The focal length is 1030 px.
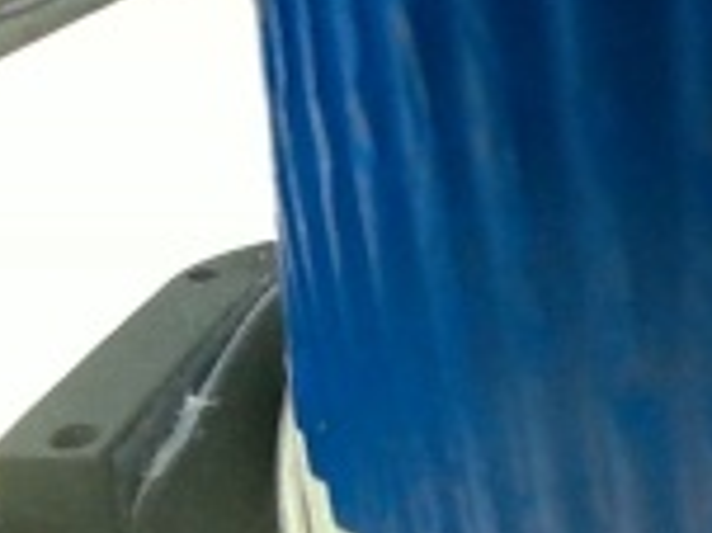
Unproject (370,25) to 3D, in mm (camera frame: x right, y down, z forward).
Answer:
(1, -12, 53)

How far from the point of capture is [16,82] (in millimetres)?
487

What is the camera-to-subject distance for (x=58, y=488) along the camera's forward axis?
0.249 feet

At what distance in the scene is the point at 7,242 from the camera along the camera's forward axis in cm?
42.1

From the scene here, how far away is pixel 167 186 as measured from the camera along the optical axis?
0.435 m

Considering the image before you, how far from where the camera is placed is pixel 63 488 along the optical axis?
0.249 feet

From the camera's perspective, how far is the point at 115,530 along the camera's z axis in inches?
3.01

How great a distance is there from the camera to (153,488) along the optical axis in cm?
7.8

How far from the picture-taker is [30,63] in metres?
0.498

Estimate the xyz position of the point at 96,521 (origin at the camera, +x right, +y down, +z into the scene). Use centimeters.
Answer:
(-1.7, 1.7, 7.6)

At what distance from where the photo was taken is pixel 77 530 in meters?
0.077
